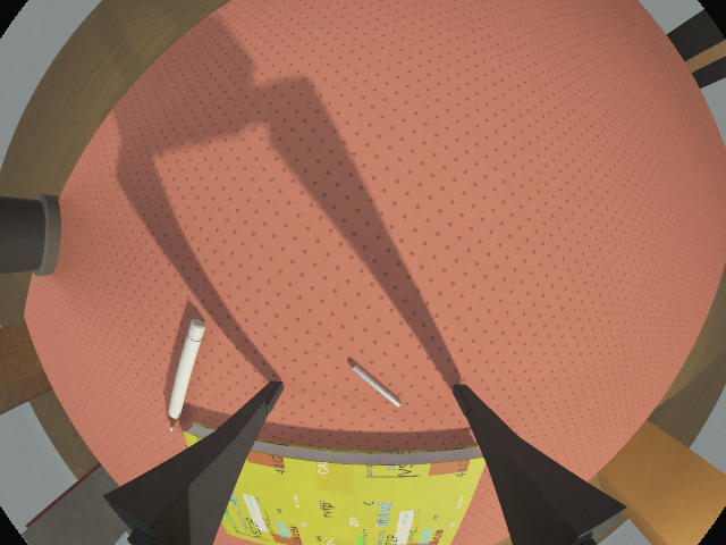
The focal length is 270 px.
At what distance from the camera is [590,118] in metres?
0.127

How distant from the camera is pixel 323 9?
126mm

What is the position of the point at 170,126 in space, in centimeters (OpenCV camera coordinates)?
(-13.6, -10.3, 13.6)

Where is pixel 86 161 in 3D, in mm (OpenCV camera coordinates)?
(-258, -104, 139)

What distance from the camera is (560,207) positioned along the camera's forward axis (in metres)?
0.134

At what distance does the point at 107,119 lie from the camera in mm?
136

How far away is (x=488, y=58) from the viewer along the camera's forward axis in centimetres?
12.7

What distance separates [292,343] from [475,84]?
0.193 metres

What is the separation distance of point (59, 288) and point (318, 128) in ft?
1.014

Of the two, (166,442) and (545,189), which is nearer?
(545,189)

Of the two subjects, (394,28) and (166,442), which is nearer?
(394,28)

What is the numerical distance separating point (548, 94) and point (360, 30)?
5.40 inches

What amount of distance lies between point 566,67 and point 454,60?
0.106 meters

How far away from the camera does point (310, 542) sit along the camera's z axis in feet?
0.473

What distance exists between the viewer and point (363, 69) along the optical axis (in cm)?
13.1

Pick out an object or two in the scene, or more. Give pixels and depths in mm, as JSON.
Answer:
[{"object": "book", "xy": [349, 494], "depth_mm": 137}, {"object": "pen", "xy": [185, 369], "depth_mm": 138}]

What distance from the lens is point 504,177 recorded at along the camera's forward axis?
0.439ft
